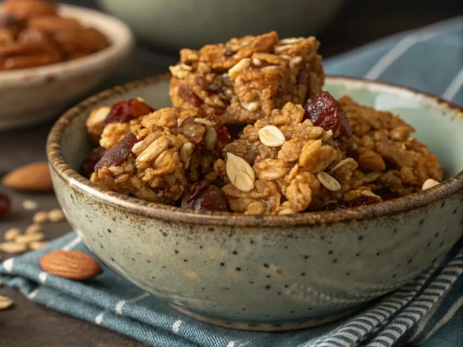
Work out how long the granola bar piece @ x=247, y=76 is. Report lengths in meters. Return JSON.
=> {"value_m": 0.043}
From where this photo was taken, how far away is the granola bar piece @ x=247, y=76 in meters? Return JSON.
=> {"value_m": 0.288}
